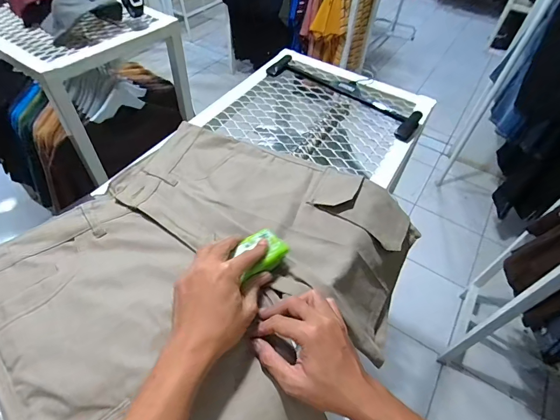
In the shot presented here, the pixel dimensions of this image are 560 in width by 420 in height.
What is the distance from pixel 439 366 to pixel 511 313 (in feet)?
1.39

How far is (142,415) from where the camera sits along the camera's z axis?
283 millimetres

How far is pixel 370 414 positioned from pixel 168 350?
0.21 metres

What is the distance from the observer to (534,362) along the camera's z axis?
141.6 centimetres

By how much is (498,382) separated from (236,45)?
101.15 inches

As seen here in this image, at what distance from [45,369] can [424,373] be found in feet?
4.78

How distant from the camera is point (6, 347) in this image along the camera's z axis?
1.245ft

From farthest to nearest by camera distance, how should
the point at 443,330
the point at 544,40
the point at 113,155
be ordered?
1. the point at 443,330
2. the point at 544,40
3. the point at 113,155

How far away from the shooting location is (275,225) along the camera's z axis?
0.51m

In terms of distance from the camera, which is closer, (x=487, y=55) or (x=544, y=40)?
(x=544, y=40)

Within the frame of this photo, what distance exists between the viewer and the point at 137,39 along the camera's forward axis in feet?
2.89

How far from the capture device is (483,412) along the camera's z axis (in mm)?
1418

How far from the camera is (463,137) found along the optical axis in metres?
2.00

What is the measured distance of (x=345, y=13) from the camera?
190.1 centimetres

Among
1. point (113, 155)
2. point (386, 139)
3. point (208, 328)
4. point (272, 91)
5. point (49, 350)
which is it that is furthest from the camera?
point (113, 155)

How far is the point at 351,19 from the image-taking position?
191.8 centimetres

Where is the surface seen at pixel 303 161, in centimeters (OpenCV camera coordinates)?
(4.2, -8.5, 60.2)

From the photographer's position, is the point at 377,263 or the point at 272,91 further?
the point at 272,91

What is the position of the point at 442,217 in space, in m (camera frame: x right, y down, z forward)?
(0.985, 0.044, 2.054)

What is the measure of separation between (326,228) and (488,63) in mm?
2326

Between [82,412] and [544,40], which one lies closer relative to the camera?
[82,412]

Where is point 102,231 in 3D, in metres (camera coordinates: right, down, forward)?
(-0.249, 0.030, 0.475)

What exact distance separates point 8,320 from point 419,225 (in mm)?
2050
